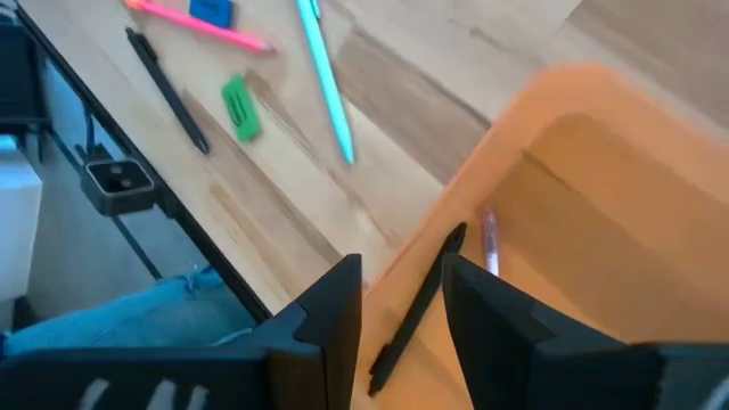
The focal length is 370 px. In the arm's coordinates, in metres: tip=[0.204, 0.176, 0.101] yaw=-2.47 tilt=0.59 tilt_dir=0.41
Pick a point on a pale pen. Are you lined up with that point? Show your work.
Pale pen: pixel (490, 246)
Where the gripper would land: (503, 203)
Gap right in the image ~ -0.004 m
Gap up in the image ~ -0.024 m
Image right, in the arm's axes = (cos(yaw), sin(yaw)) = (cos(-2.47), sin(-2.47)) = (-0.783, -0.622)
Image up, in the arm's axes = (-sin(yaw), cos(yaw)) = (0.622, -0.783)
Move = gap right * image right + gap up * image up = -0.004 * (-0.783, -0.622) + (-0.024) * (0.622, -0.783) = (-0.012, 0.021) m
New position = tip + move = (0.204, 0.176) + (-0.012, 0.021) = (0.192, 0.197) m
Distance to move = sqrt((-0.012)**2 + 0.021**2) = 0.024 m
Lined up (within 0.02 m)? 0.024 >= 0.02, so no
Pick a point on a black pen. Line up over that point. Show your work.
Black pen: pixel (416, 308)
Where the gripper would land: (503, 203)
Gap right in the image ~ -0.046 m
Gap up in the image ~ -0.072 m
Image right, in the arm's axes = (cos(yaw), sin(yaw)) = (cos(-2.47), sin(-2.47)) = (-0.783, -0.622)
Image up, in the arm's axes = (-sin(yaw), cos(yaw)) = (0.622, -0.783)
Move = gap right * image right + gap up * image up = -0.046 * (-0.783, -0.622) + (-0.072) * (0.622, -0.783) = (-0.009, 0.085) m
New position = tip + move = (0.204, 0.176) + (-0.009, 0.085) = (0.195, 0.261) m
Distance to move = sqrt((-0.009)**2 + 0.085**2) = 0.085 m
Lined up already (within 0.02 m)? 0.085 >= 0.02, so no
